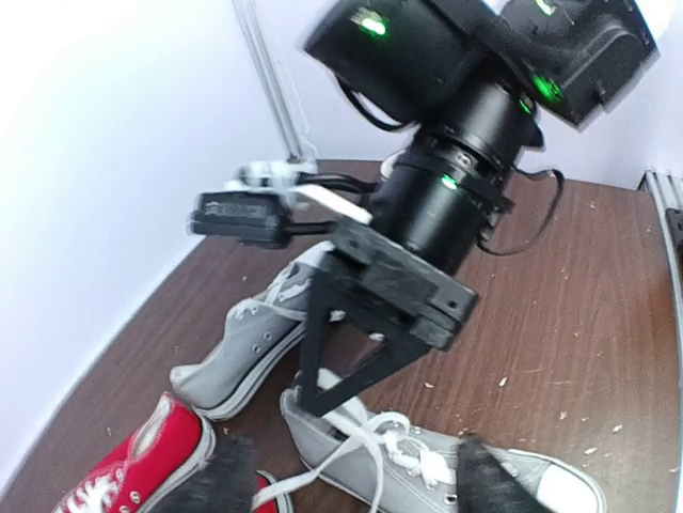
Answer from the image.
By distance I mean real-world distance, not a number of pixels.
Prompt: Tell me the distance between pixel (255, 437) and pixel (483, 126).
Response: It's about 321 millimetres.

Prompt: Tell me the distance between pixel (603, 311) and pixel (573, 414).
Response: It's about 124 millimetres.

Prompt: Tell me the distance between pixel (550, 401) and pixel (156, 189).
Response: It's about 617 millimetres.

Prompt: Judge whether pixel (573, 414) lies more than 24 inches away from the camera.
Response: No.

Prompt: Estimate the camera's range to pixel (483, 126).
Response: 150 millimetres or so.

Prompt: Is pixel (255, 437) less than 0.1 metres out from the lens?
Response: No.

